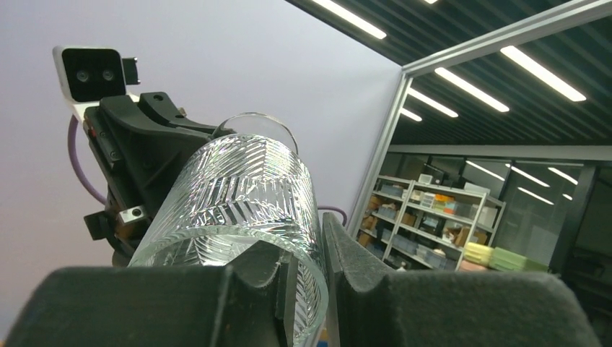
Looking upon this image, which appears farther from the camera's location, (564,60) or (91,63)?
(564,60)

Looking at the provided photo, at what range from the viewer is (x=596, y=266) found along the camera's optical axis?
10.845 ft

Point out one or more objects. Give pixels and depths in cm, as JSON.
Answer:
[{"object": "bowl", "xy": [241, 191], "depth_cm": 10.3}]

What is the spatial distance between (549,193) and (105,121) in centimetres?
489.8

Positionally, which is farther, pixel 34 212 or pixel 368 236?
pixel 368 236

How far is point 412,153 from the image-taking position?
18.738 feet

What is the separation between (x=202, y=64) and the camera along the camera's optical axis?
0.744 metres

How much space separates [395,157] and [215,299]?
6.164 meters

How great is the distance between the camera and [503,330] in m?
0.030

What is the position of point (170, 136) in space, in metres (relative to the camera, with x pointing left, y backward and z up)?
(0.091, -0.201, 0.026)

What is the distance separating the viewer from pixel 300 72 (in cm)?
82.5

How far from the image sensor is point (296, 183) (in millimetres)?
122

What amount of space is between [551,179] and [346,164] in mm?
4295

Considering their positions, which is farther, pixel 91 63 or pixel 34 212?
pixel 34 212

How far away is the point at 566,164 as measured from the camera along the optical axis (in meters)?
3.828

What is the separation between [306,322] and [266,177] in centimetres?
5.5

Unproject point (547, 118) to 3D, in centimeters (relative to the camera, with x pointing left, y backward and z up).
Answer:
(-262.2, -342.3, 64.0)

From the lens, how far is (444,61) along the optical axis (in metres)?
0.762
